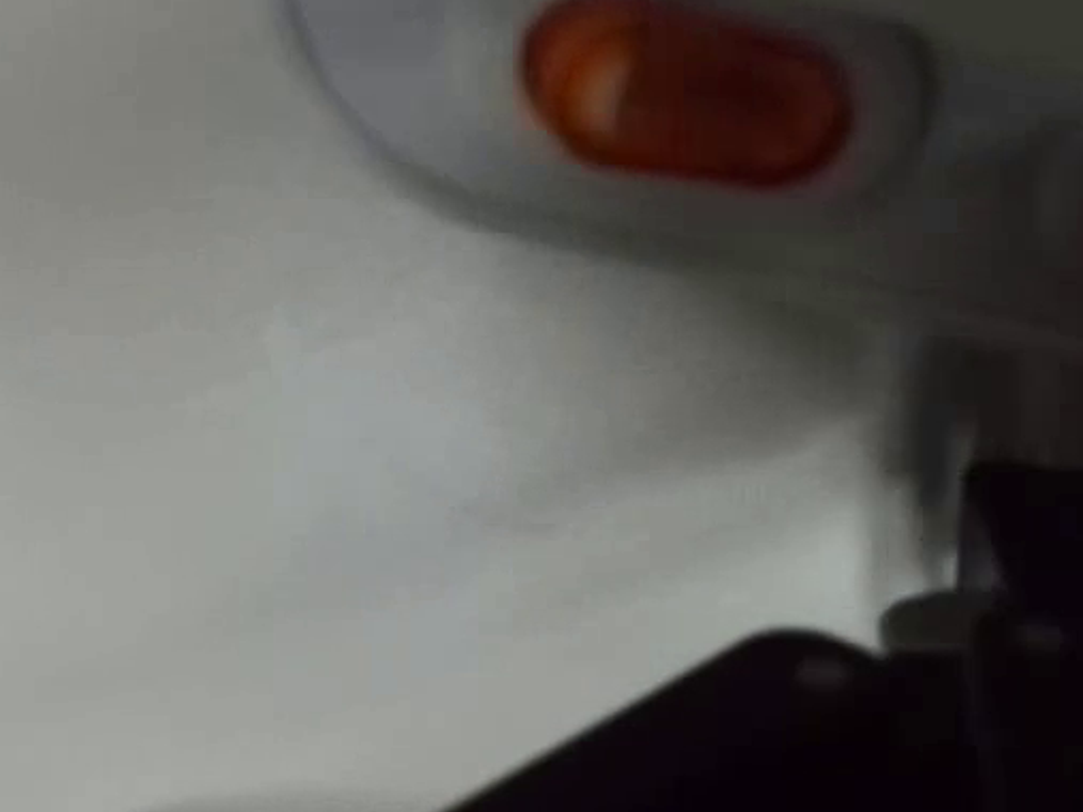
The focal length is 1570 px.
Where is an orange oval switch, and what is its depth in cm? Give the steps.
Location: (686, 90)
Endpoints: (664, 177), (707, 7)
Span in pixels = sqrt((707 - 664)**2 + (177 - 7)**2) = 175 px
True span ~ 1.3 cm
Depth = focal length * true span / span in pixels = 1570 * 1.3 / 175 = 11.7 cm
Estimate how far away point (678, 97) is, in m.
0.113
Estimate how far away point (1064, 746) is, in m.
0.105
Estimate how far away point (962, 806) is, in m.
0.123
